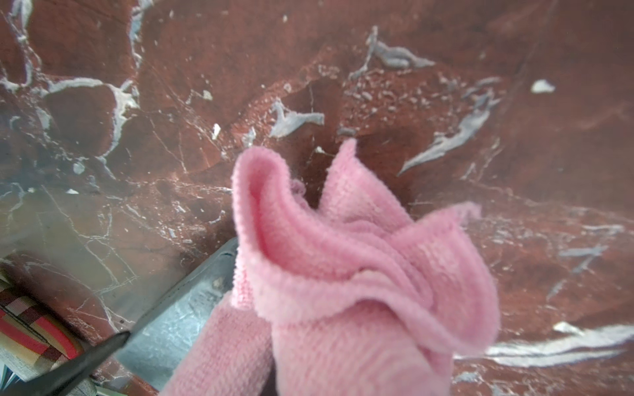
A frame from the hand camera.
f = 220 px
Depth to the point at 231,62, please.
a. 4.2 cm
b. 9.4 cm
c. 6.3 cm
b
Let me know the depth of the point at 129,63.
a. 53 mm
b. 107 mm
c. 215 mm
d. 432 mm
b
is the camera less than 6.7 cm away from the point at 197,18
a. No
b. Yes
a
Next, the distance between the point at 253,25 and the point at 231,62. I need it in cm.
1.7 cm.
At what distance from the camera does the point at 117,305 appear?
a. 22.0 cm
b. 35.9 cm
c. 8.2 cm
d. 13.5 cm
a
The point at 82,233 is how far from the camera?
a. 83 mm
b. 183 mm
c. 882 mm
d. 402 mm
b
